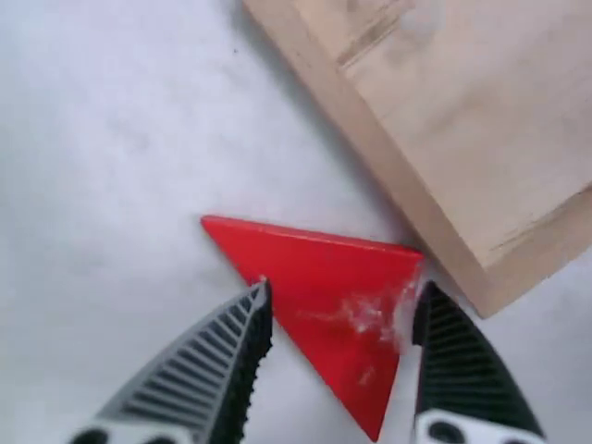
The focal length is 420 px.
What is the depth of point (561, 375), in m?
0.153
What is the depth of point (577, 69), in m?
0.131
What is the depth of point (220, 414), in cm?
8.2
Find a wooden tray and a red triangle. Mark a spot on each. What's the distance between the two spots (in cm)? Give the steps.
Wooden tray: at (459, 97), depth: about 13.3 cm
Red triangle: at (338, 286), depth: about 13.3 cm
Difference in the image plane: about 7.1 cm
Depth difference = 13.3 - 13.3 = 0.0 cm
Total distance = sqrt(difference in the image plane^2 + depth difference^2) = sqrt(7.1^2 + 0.0^2) = 7.1 cm
